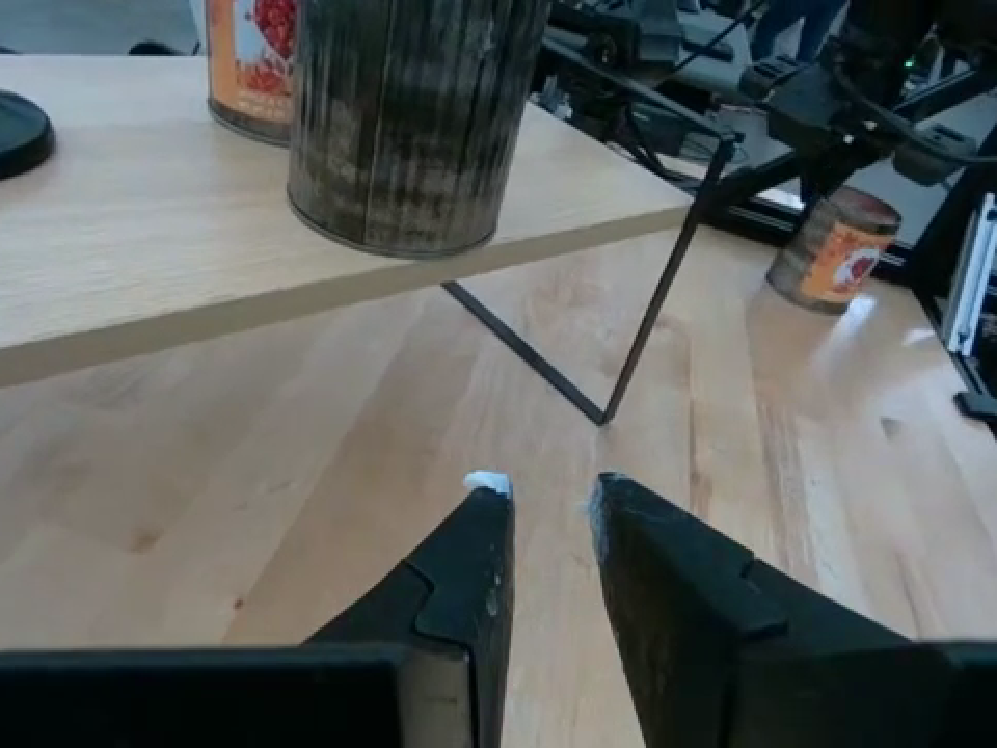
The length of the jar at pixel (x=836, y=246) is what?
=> Roughly 10.4 centimeters
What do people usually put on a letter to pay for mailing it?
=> A postage stamp
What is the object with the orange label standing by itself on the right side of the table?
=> It is a metal can with a picture of red food on its label.
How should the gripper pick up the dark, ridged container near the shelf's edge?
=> Grip its sides firmly, keep it upright
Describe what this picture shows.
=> A dark two-fingered gripper reaches over a wooden table with a raised wooden shelf, some metal cans, and robotic equipment in the background.
